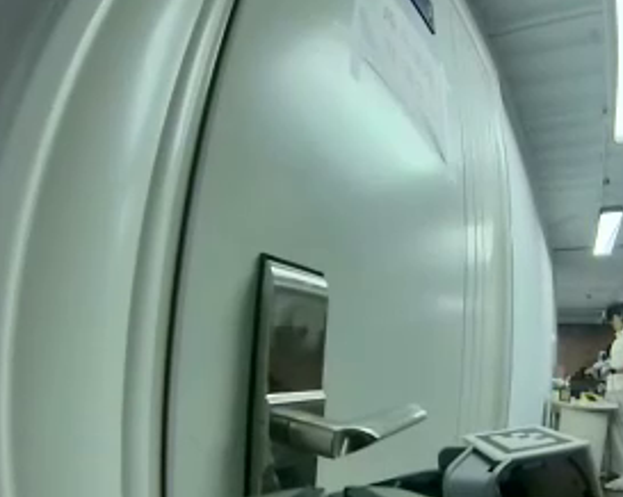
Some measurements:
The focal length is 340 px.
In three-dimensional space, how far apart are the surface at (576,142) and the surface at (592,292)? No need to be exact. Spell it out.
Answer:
two thousand two hundred seventy-eight millimetres
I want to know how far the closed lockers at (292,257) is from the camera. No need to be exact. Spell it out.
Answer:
closed lockers not visible
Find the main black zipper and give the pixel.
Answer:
no main black zipper in view
